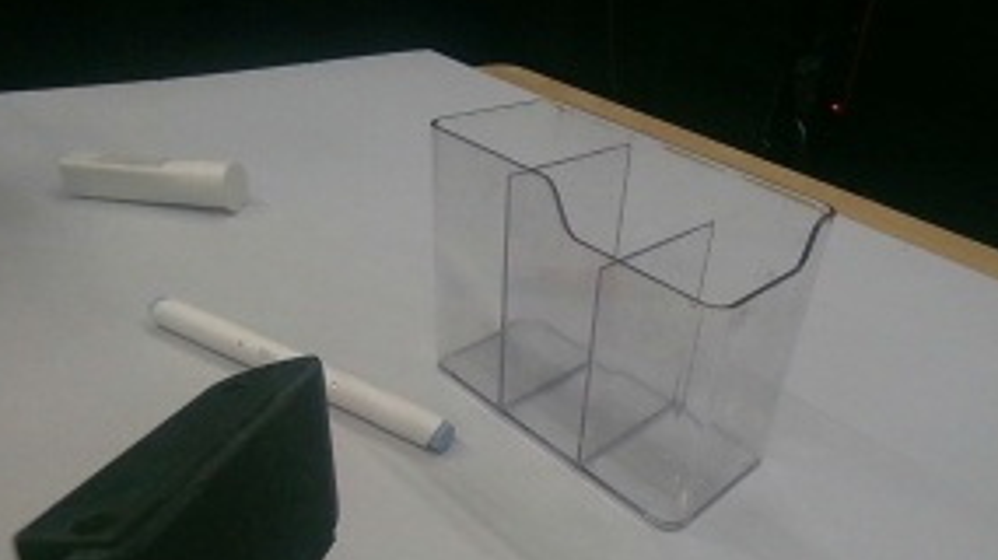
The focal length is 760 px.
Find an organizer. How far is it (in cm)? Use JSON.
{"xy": [632, 260], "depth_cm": 23.3}
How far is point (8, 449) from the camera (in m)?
0.246
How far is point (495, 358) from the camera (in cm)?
27.8
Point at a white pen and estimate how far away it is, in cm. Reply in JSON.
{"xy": [211, 330], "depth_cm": 29.6}
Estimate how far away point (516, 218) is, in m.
0.242
